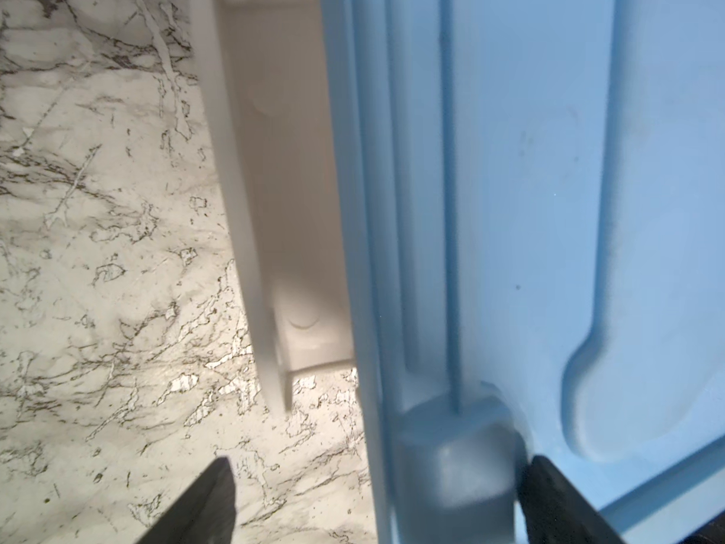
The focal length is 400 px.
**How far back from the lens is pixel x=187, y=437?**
The distance from the camera to pixel x=187, y=437 is 259mm.

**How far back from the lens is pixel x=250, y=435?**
The distance from the camera to pixel x=250, y=435 is 275mm.

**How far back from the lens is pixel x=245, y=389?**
The distance from the camera to pixel x=245, y=389 is 265mm.

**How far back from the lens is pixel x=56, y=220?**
The distance from the camera to pixel x=56, y=220 is 201mm.

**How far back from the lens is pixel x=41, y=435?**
The distance from the camera to pixel x=41, y=435 is 226mm.

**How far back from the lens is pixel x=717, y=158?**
The distance from the camera to pixel x=717, y=158 is 89mm.

